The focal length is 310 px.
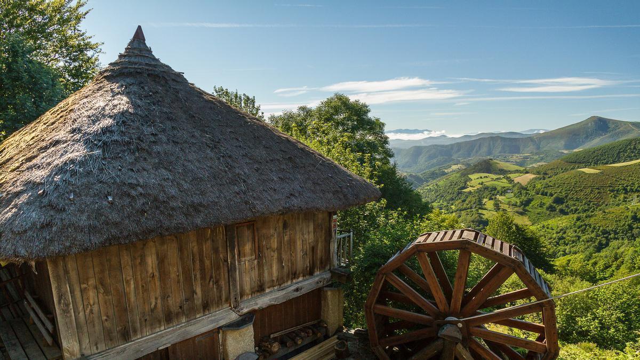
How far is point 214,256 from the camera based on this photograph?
5414mm

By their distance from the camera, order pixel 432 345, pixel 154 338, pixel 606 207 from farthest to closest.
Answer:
pixel 606 207, pixel 432 345, pixel 154 338

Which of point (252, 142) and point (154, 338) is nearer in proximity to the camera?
point (154, 338)

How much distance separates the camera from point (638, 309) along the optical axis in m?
16.8

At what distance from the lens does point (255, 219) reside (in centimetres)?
588

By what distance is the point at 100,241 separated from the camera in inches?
153

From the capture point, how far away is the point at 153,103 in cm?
583

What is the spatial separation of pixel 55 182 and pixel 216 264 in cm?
264

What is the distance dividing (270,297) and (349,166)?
346 inches

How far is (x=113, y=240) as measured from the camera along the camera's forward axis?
3975 millimetres

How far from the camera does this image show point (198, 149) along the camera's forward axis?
18.0ft

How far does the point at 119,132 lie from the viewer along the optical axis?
4.95 metres

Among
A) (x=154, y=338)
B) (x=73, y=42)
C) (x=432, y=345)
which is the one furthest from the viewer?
(x=73, y=42)

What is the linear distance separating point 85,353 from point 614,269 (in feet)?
137

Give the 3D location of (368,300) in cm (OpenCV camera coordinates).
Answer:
(103, 254, 642)

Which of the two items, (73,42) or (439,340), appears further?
(73,42)

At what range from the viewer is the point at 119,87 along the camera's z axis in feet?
19.4

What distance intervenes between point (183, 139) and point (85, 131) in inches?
56.2

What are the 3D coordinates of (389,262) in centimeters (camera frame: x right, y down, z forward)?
(140, 166, 616)

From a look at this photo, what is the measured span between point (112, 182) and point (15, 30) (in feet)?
46.9

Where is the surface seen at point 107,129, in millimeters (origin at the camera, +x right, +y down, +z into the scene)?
(-3427, -817, 4922)

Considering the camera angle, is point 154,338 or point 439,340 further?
point 439,340

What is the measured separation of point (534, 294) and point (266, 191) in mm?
4957
